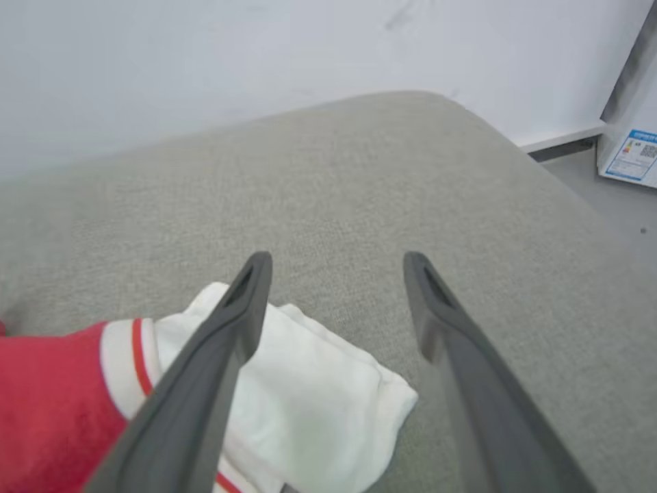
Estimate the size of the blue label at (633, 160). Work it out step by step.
Real span: about 11.2 cm
Endpoints: (622, 178), (652, 133)
Span in the image = sqrt((652 - 622)^2 + (178 - 133)^2) = 54 px
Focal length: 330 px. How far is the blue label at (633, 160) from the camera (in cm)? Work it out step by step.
Distance from the camera = focal length * real span / span in the image = 330 * 11.2 / 54 = 68.4 cm
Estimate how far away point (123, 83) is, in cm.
46.3
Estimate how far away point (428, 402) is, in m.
0.156
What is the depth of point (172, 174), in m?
0.299
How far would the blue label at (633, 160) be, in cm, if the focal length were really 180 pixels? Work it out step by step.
Distance from the camera = focal length * real span / span in the image = 180 * 11.2 / 54 = 37.3 cm
